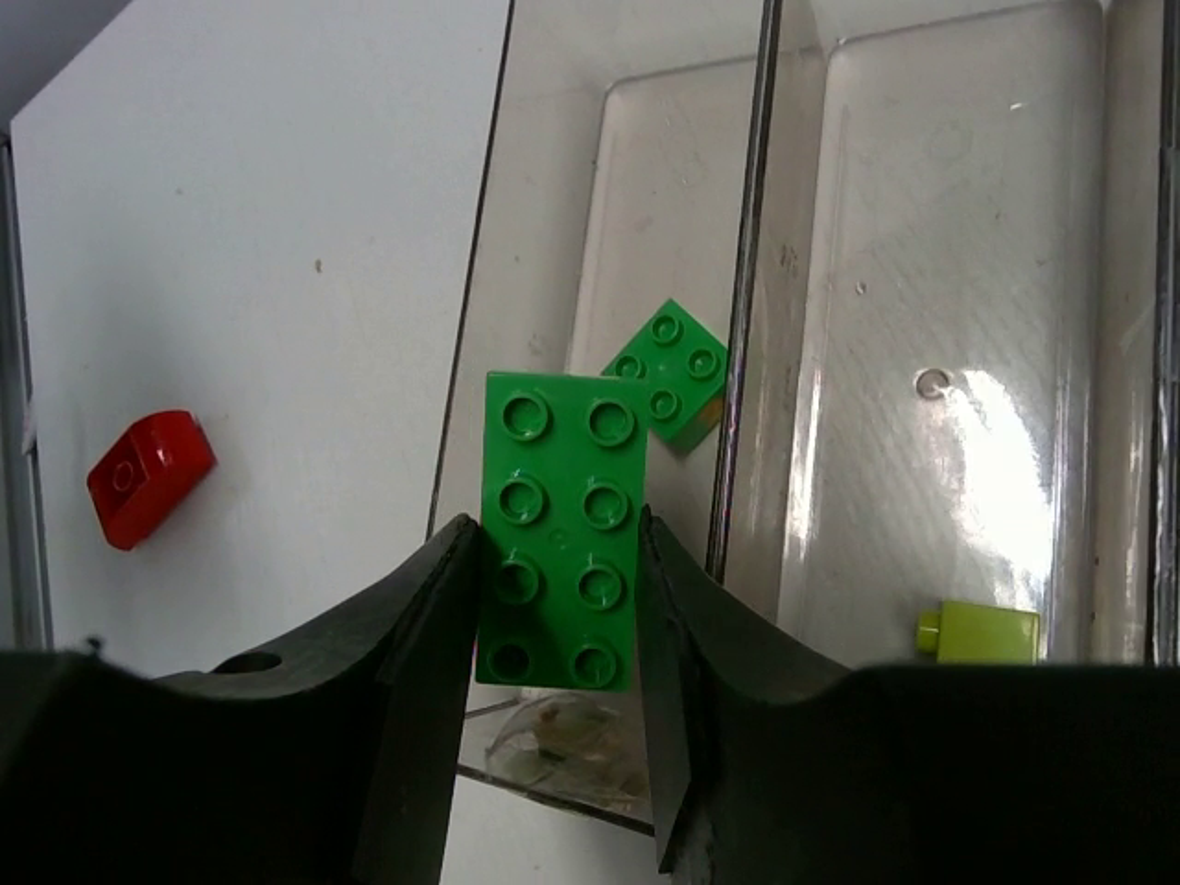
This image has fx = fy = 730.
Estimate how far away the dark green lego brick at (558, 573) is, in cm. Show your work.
Physical size: about 6.0 cm
Edge pixels: (553, 687), (568, 376)
Size in the image = sqrt((568 - 553)^2 + (687 - 376)^2) = 311 px
Distance from the camera = focal length * physical size / size in the image = 730 * 6.0 / 311 = 14.1 cm
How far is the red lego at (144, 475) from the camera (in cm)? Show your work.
Physical size: about 5.9 cm
Edge pixels: (101, 522), (195, 421)
Size in the image = sqrt((195 - 101)^2 + (522 - 421)^2) = 138 px
Distance from the camera = focal length * physical size / size in the image = 730 * 5.9 / 138 = 31.2 cm
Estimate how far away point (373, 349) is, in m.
0.292
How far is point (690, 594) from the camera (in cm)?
10.1
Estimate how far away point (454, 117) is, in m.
0.296
